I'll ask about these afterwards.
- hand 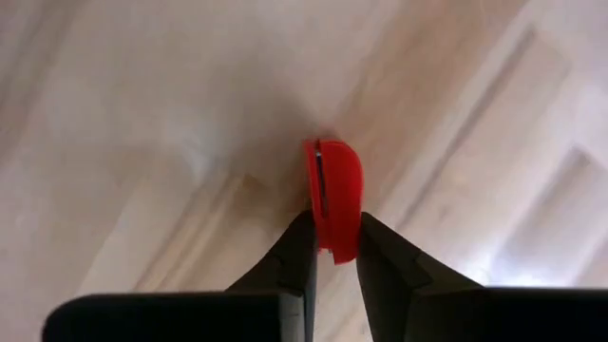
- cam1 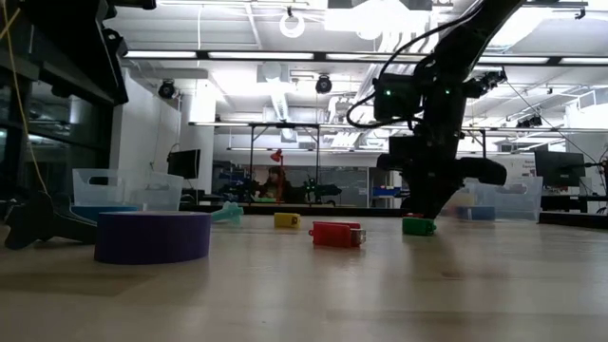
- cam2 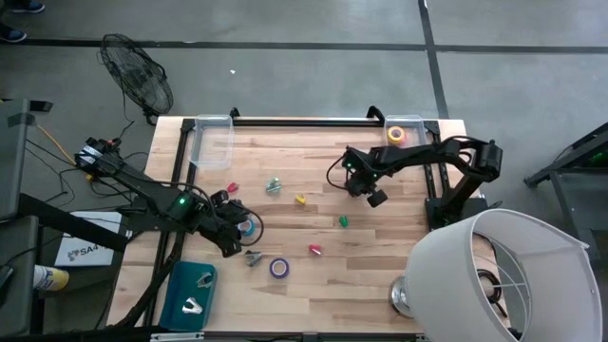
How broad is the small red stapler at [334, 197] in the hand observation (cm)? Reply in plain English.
Around 1.6 centimeters across.
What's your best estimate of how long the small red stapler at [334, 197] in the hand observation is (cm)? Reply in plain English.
About 3.9 centimeters.
